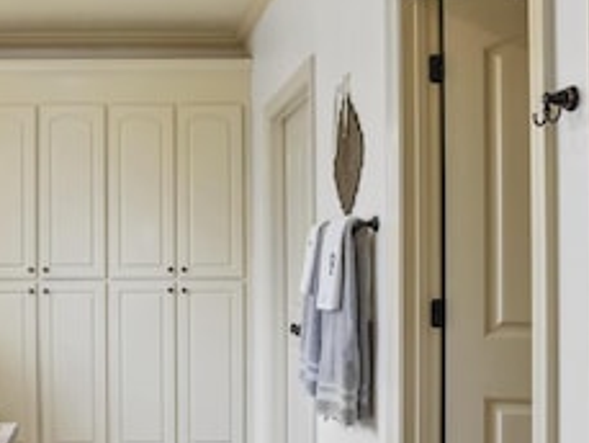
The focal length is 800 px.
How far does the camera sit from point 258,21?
453 centimetres

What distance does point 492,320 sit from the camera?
2.45 meters

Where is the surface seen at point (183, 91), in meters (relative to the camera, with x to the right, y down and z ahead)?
(-0.66, -0.76, 4.67)

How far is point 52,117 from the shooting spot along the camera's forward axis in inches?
177

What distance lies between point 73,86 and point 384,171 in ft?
8.50

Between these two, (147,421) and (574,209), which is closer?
(574,209)

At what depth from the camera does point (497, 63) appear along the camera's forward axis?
2.49 m

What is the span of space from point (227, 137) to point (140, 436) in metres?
1.82

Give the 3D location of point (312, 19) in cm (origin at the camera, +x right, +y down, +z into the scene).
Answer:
(5, -83, 341)

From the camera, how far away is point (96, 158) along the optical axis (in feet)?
14.9

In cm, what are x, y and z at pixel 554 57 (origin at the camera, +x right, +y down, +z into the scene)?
(47, -31, 168)

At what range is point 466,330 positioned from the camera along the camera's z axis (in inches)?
95.9

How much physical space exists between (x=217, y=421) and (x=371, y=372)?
86.0 inches

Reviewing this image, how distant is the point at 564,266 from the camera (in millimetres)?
1630

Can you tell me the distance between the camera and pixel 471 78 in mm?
2466

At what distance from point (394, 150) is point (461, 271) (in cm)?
40

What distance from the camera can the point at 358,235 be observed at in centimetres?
272

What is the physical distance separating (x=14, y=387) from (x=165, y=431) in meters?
0.92

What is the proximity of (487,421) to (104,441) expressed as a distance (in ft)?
8.85

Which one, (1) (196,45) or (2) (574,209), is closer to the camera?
(2) (574,209)
